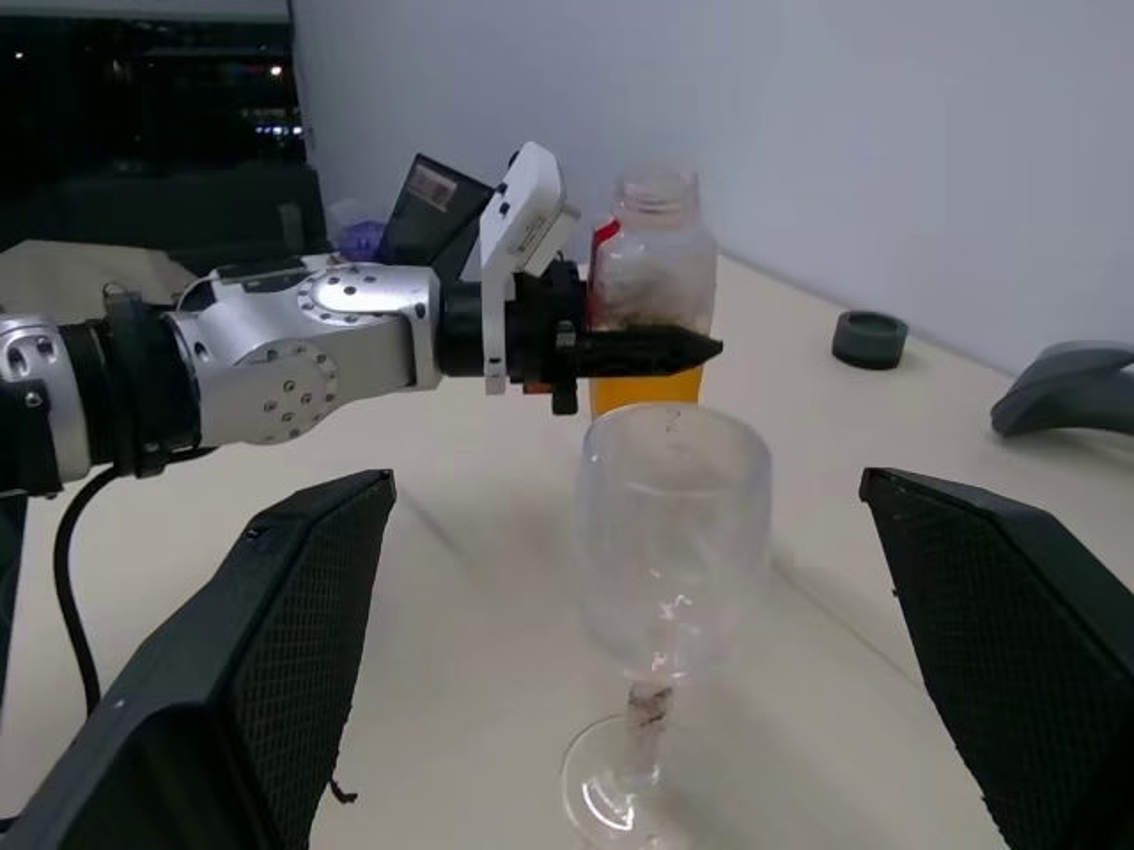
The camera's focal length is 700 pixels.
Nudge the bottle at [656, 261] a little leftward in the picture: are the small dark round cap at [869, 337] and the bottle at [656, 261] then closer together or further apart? Further apart
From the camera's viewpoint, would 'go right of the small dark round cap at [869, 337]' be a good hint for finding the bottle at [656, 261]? No
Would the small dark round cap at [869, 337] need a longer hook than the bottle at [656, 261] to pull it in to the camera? Yes
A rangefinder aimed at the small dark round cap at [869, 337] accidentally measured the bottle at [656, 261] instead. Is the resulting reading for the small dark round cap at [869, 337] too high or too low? Too low
